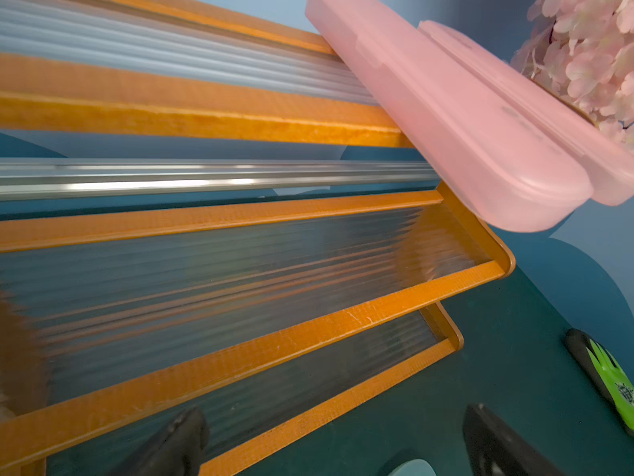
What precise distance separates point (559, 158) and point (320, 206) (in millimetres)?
199

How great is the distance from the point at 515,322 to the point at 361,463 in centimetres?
39.8

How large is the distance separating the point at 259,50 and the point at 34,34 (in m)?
0.081

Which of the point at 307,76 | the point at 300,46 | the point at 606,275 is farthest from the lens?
the point at 606,275

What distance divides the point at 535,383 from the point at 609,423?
0.485 ft

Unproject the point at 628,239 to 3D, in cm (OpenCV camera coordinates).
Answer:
(58.6, 0.1, 46.7)

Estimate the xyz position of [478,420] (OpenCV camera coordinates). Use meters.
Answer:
(0.048, 0.051, 0.074)

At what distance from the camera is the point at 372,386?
1.047ft

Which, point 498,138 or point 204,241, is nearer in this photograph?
point 498,138

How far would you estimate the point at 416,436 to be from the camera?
313 millimetres

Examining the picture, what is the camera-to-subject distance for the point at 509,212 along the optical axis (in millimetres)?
97

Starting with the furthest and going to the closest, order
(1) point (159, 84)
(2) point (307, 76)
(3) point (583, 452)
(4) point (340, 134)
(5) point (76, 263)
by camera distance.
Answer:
(3) point (583, 452) > (5) point (76, 263) > (2) point (307, 76) > (4) point (340, 134) > (1) point (159, 84)

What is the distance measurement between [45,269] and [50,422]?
3.60 inches

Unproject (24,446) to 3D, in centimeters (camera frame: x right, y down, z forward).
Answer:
(-13.3, 8.9, 12.5)

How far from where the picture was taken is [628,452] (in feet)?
1.240

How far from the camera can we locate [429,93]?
4.62 inches

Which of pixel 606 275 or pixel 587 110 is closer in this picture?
pixel 587 110

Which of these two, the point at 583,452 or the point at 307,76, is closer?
the point at 307,76

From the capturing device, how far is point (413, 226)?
321 millimetres

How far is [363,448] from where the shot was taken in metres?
0.290

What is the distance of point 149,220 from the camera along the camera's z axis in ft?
0.722

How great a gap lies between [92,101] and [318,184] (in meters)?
0.382

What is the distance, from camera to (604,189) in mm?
156
